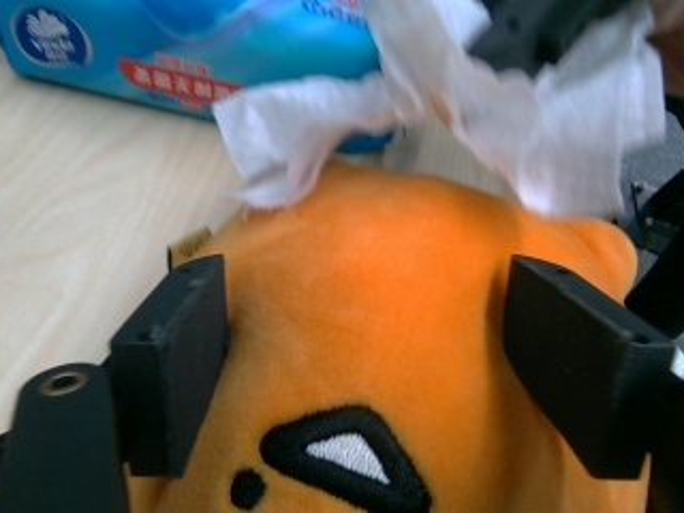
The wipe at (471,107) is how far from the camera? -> 10.2 cm
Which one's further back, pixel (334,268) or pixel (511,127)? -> Pixel (334,268)
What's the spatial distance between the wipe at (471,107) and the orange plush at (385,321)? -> 5.0 cm
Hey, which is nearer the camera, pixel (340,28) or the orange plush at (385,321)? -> The orange plush at (385,321)
